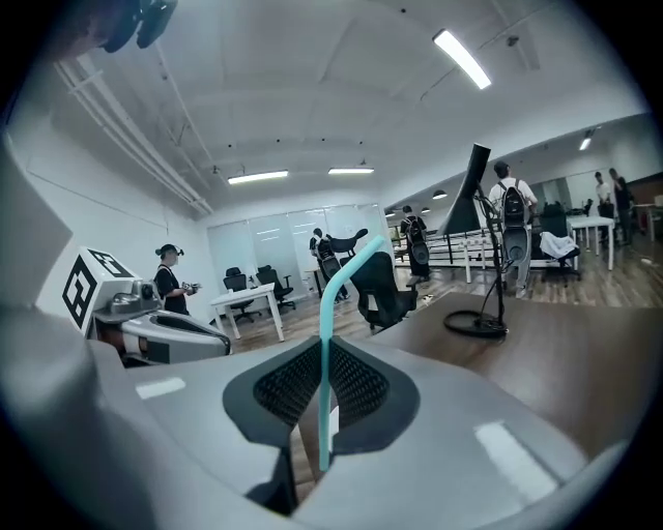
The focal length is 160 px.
> From where the camera is, is the spot at (437,134) the more distant one compared to the straw near (323,352)? True or false?
True
> Estimate the distance from the camera to the spot at (401,147).
3.30m
> Tell me the distance from the viewpoint to the spot at (450,138).
2.20m
> How far away from the viewer does the spot at (338,219) sit?
4.36m
> I'd like the distance from the camera to the spot at (258,303).
3.46m
> Please report the distance between the lens and the spot at (289,252).
3.94m
> Tell me the distance between the camera and the spot at (441,270).
3.43m
> Roughly how far is the spot at (338,219) from the spot at (450,138) in the actual scene?
3.34m
